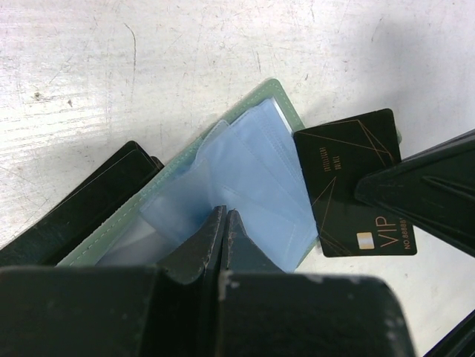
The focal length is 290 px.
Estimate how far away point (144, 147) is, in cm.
13.8
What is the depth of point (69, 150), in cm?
12.3
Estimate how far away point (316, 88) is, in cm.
18.7
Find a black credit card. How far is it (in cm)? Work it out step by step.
Pixel: (338, 152)
Opposite edges: (342, 120), (367, 255)
Size in pixels = sqrt((367 - 342)^2 + (255 - 120)^2) = 137 px
Real size: about 8.3 cm
Depth = focal length * real size / size in pixels = 290 * 8.3 / 137 = 17.6 cm
